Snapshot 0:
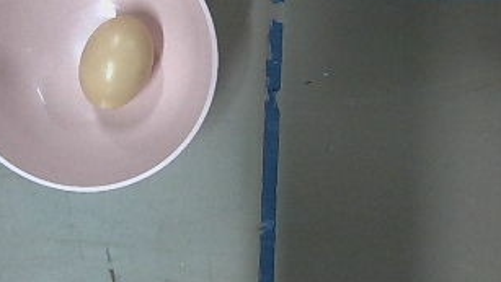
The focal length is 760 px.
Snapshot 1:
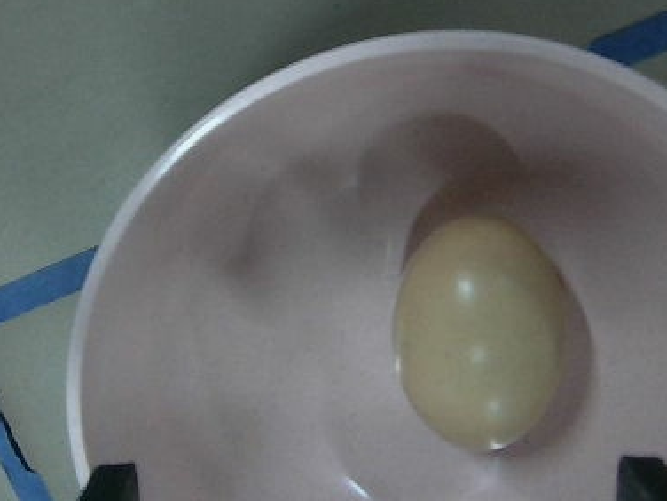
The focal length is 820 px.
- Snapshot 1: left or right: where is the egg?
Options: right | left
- right
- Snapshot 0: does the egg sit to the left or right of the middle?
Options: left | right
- left
